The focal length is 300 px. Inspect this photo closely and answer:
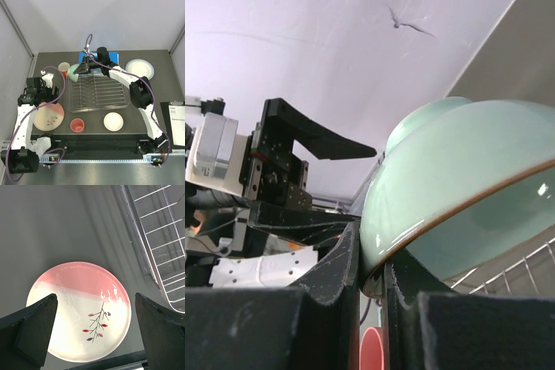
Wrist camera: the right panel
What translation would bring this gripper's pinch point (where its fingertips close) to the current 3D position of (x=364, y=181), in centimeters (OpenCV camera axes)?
(-1.8, -3.1, 71.7)

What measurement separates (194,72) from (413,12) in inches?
16.31

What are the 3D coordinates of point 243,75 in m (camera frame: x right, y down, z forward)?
(-0.240, -0.209, 0.582)

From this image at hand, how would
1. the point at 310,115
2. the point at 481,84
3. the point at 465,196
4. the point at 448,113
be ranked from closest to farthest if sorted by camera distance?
the point at 465,196 → the point at 448,113 → the point at 481,84 → the point at 310,115

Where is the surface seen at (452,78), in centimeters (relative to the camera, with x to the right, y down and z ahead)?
(16.4, -21.3, 59.6)

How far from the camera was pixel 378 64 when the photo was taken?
57.3cm

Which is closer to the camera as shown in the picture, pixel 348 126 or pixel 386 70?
pixel 386 70

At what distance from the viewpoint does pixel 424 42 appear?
0.54m

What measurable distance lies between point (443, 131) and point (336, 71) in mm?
531

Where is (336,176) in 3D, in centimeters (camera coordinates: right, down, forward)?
(-9.3, -2.2, 85.2)

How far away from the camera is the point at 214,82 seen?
0.59 m

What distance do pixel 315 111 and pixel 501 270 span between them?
49.1 centimetres

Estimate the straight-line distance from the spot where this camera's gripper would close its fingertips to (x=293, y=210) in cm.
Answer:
15.5

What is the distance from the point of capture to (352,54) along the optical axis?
55.6 cm

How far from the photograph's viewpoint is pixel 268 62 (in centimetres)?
56.4

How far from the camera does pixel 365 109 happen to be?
658 mm

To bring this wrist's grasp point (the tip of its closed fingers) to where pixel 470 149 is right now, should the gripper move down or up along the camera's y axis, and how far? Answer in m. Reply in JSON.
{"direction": "up", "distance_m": 0.032}

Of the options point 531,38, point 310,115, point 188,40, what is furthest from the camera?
point 310,115

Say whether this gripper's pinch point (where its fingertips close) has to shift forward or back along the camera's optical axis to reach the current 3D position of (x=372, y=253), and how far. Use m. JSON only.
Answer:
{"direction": "back", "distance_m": 0.049}

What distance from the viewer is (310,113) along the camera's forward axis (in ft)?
2.17

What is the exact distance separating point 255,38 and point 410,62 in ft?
0.91

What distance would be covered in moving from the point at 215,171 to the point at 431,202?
0.680ft

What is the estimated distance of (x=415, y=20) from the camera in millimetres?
506

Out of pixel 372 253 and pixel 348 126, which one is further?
pixel 348 126

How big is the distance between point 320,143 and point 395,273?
270mm

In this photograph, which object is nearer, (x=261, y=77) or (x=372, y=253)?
(x=372, y=253)

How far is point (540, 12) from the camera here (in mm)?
352
